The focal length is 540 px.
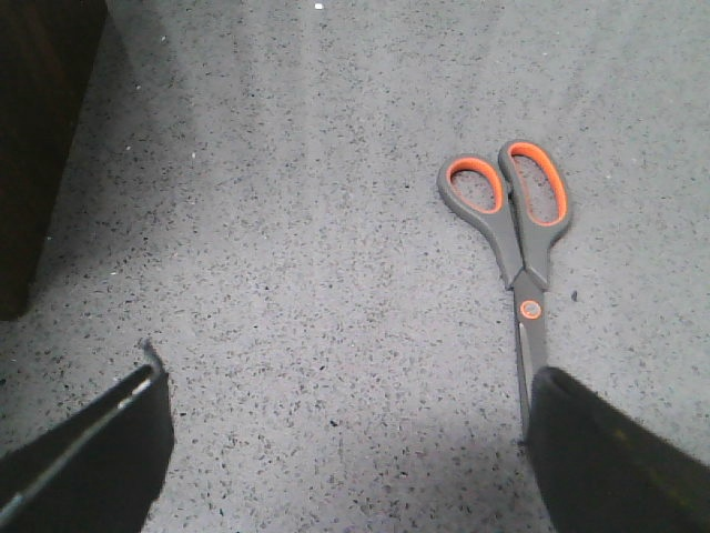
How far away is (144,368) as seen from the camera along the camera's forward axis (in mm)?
97

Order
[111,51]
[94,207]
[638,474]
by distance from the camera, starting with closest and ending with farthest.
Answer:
1. [638,474]
2. [94,207]
3. [111,51]

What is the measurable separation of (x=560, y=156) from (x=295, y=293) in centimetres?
19.7

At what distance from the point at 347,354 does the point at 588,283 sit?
14.4 centimetres

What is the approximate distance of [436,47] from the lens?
40.7 cm

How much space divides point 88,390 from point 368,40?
0.985ft

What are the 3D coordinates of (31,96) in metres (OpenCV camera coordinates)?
(-0.177, -0.086, 0.297)

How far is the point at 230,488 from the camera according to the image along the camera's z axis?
0.819 feet

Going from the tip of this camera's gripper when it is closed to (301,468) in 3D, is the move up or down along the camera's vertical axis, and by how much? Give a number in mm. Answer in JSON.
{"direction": "down", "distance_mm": 68}

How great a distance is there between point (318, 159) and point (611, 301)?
19.3 centimetres

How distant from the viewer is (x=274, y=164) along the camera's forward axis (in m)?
0.34

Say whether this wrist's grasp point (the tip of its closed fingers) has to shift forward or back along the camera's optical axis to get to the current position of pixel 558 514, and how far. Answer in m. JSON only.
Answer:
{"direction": "back", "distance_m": 0.023}

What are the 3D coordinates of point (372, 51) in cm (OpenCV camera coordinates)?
(1.0, -15.0, 40.2)

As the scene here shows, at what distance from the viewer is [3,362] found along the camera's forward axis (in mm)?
274

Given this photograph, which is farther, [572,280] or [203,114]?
[203,114]

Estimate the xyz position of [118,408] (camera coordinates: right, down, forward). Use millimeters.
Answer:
(-39, 25, 88)

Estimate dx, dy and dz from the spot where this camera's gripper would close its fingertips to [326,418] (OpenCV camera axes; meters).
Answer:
(-0.017, 0.048, 0.150)

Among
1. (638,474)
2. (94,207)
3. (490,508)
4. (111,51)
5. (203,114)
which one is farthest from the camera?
(111,51)

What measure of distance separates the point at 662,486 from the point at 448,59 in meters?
0.38

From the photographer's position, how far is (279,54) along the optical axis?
0.40 m

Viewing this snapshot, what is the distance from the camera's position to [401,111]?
37.3cm

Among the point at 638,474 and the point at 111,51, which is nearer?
the point at 638,474

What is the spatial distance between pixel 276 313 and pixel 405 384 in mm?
78

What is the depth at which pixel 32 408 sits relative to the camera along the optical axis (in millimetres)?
263

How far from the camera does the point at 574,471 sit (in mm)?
87

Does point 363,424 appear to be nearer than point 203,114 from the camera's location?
Yes

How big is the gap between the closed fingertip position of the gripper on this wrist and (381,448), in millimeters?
156
